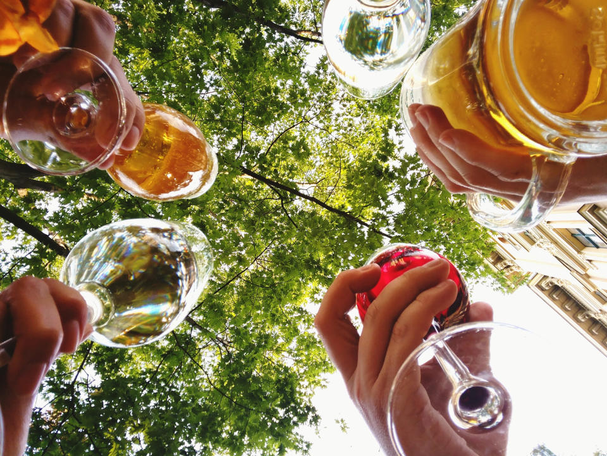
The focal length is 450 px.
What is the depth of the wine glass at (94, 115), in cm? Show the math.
Opposite edges: (20, 67), (206, 192)
Actual span ≈ 13.2 cm
Span in the image = √((206 - 20)² + (192 - 67)²) = 224 px
Depth = focal length × actual span / span in the image = 450 × 13.2 / 224 = 26.5 cm
